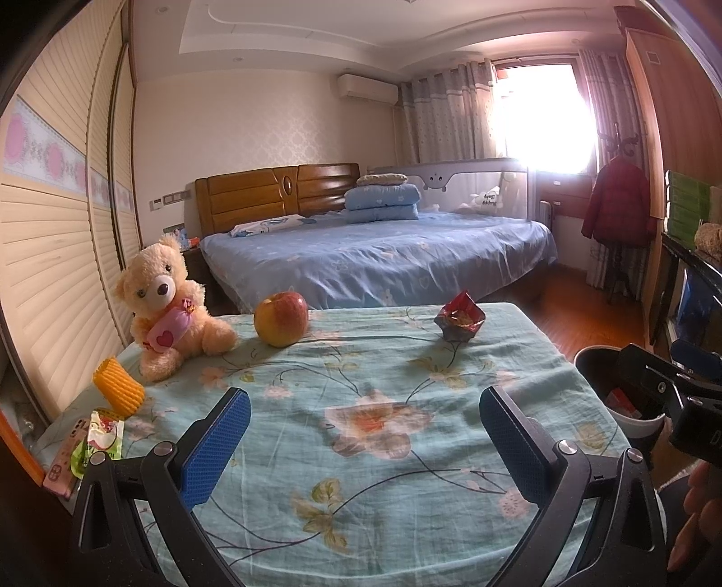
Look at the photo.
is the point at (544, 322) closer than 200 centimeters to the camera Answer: yep
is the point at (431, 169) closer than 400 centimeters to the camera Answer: yep
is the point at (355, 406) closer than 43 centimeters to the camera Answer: yep
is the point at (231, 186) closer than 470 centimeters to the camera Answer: yep
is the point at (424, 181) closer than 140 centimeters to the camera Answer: nope
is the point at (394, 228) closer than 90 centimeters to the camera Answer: nope
